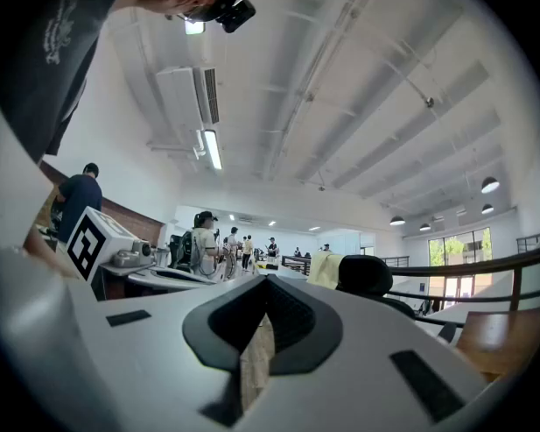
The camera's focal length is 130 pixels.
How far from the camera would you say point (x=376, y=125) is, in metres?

About 1.941 m from the camera.

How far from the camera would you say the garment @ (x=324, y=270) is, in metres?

About 0.454 m from the camera.

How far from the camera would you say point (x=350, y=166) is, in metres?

About 3.311 m from the camera.

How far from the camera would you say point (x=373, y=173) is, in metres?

About 3.273 m from the camera.

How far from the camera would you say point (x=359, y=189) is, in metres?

About 4.249 m from the camera.

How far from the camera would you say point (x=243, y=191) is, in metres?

About 4.236 m from the camera.

